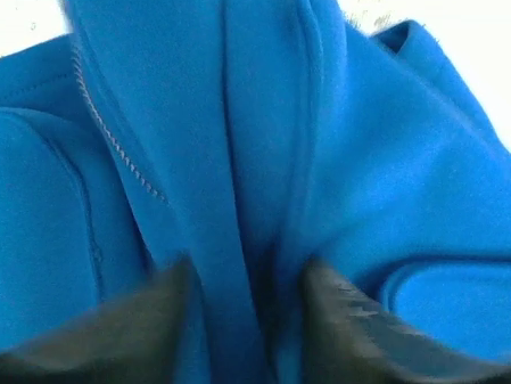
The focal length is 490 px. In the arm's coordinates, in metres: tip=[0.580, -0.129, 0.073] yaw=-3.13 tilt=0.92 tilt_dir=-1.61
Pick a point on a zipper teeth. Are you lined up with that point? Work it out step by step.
Zipper teeth: at (75, 59)
Where the gripper would land if it went straight down: (246, 268)
Offset right in the image ~ -0.059 m
Offset up in the image ~ 0.071 m
Image right, in the arm's axes = (cos(yaw), sin(yaw)) = (cos(-3.13), sin(-3.13)) = (-1.000, -0.012)
Image up, in the arm's axes = (-sin(yaw), cos(yaw)) = (0.012, -1.000)
Move = offset right * image right + offset up * image up = -0.059 * (-1.000, -0.012) + 0.071 * (0.012, -1.000) = (0.060, -0.070) m
Goal = tip + move = (0.580, -0.129) + (0.060, -0.070) = (0.640, -0.199) m
Length of the move = sqrt(0.060**2 + (-0.070)**2) = 0.092 m
Lined up (within 0.02 m)? 0.092 >= 0.02, so no
